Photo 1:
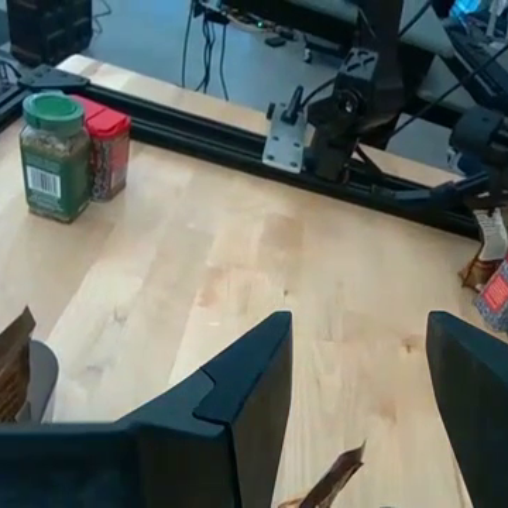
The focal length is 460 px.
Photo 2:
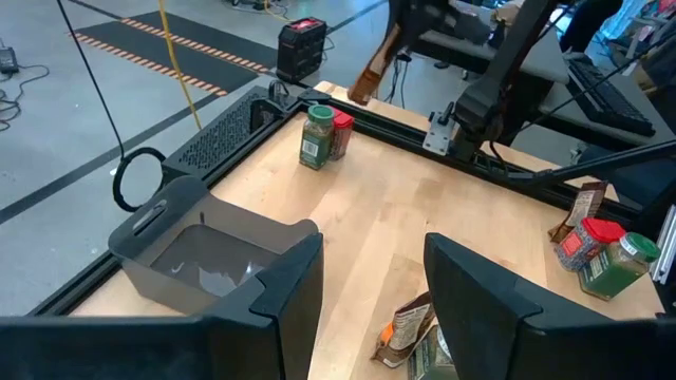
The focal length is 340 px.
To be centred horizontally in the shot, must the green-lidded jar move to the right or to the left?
Left.
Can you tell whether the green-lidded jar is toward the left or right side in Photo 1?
Left.
